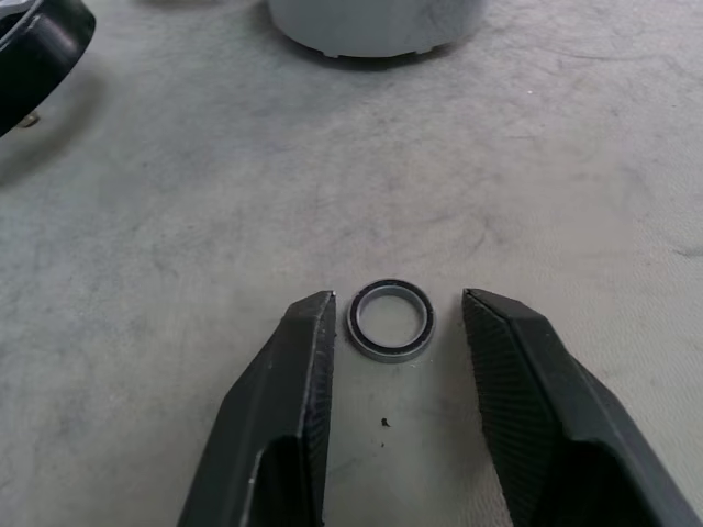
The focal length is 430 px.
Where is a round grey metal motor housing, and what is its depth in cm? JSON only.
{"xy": [349, 27], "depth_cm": 14.5}
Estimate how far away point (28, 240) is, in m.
0.119
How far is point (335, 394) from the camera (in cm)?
9.0
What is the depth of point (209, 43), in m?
0.175
